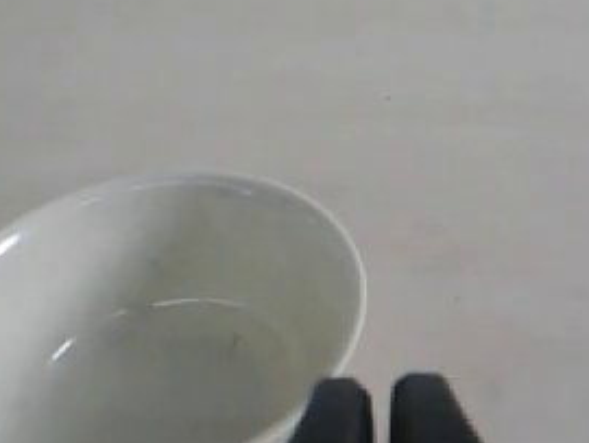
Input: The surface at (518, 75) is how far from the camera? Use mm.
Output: About 496 mm.
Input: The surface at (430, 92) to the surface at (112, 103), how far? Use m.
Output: ~0.149 m
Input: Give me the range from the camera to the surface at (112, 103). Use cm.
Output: The surface at (112, 103) sits about 51.0 cm away.
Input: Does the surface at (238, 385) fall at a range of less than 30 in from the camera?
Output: yes
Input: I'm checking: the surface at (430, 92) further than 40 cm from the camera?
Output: yes
